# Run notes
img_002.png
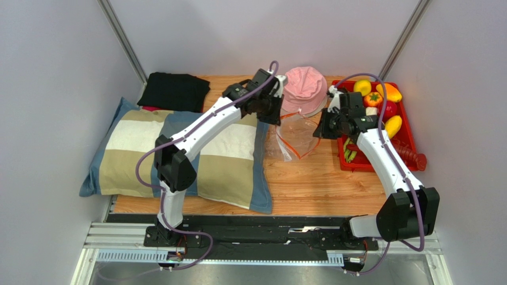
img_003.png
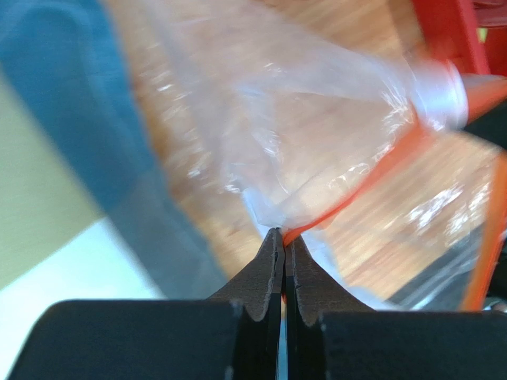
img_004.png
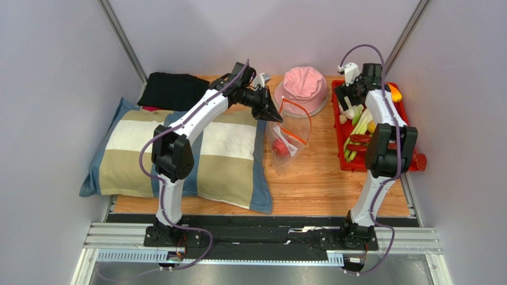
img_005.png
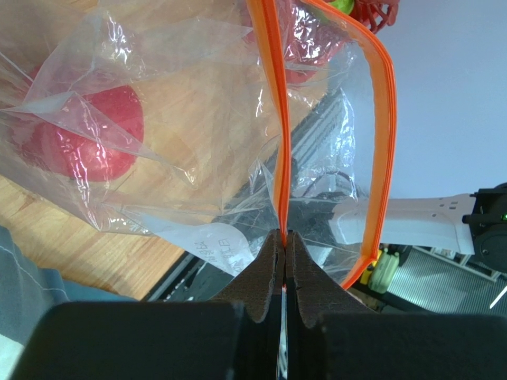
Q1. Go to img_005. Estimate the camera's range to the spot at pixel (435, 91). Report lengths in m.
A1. about 0.613m

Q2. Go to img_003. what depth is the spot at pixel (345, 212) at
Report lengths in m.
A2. about 0.386m

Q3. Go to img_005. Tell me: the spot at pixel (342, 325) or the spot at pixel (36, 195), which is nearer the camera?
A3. the spot at pixel (342, 325)

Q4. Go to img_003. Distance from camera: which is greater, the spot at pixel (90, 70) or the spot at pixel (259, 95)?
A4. the spot at pixel (259, 95)

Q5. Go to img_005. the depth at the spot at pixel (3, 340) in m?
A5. about 0.178m

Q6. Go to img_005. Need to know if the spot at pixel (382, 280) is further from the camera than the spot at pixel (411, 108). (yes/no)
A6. yes

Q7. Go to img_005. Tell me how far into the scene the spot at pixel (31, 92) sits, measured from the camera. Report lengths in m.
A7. about 0.245m

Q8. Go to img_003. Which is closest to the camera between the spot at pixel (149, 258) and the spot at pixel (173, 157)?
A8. the spot at pixel (149, 258)

